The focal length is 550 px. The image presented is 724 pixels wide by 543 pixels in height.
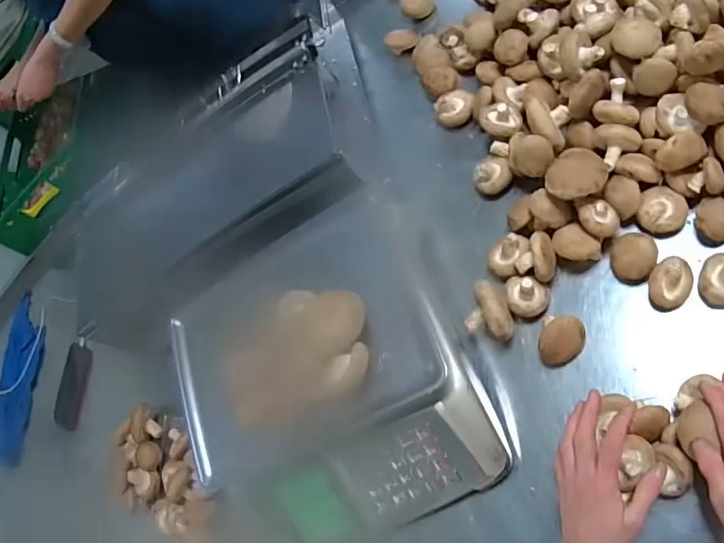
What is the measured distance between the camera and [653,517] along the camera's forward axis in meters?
0.45

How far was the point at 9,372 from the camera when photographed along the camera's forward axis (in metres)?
1.15

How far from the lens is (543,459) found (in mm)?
530

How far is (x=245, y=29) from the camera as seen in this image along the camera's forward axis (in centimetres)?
100.4

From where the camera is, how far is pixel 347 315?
0.54 m

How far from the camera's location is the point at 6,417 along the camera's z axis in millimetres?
1128

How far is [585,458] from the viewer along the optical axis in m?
0.45
